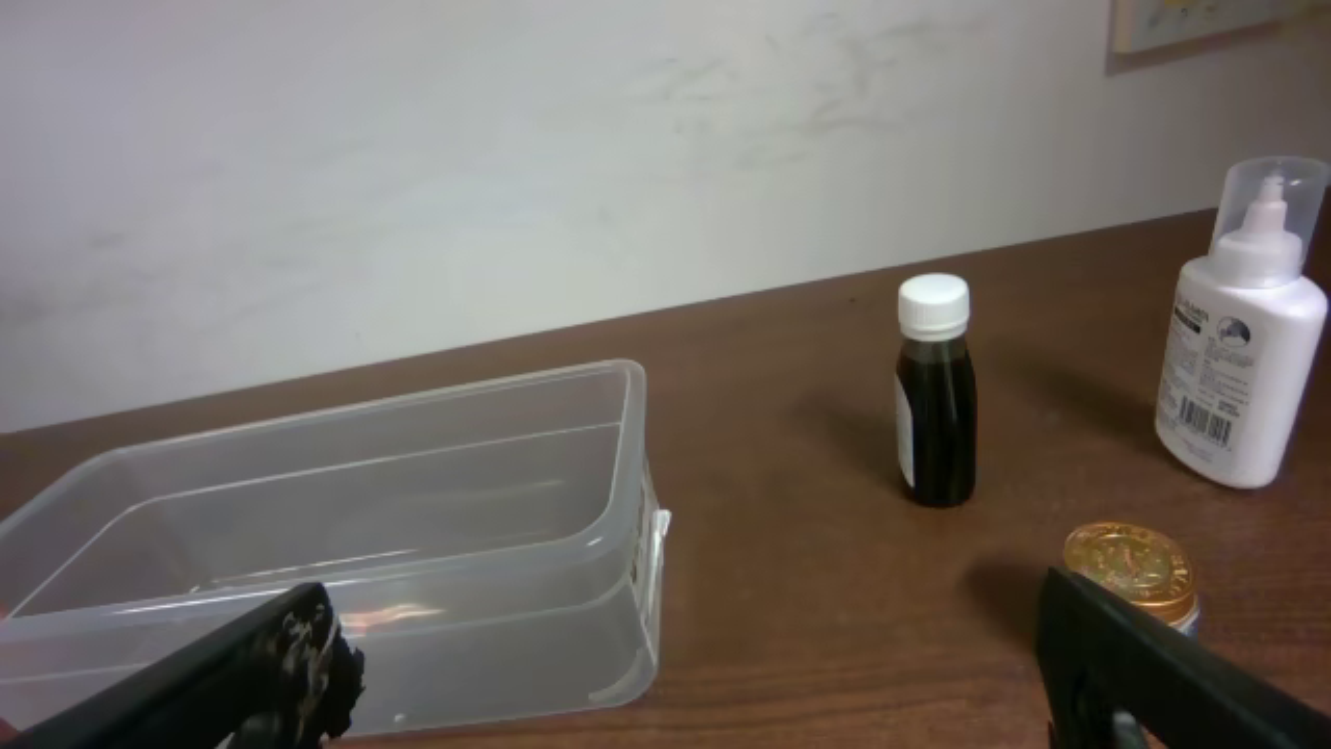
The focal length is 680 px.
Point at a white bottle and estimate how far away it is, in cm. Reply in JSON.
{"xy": [1250, 308], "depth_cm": 27.0}
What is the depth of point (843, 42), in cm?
53.1
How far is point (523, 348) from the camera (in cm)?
62.1
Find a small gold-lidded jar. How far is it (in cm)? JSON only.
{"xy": [1130, 558], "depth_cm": 22.9}
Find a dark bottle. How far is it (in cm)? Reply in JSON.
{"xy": [936, 375], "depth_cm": 30.6}
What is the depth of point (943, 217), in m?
0.593
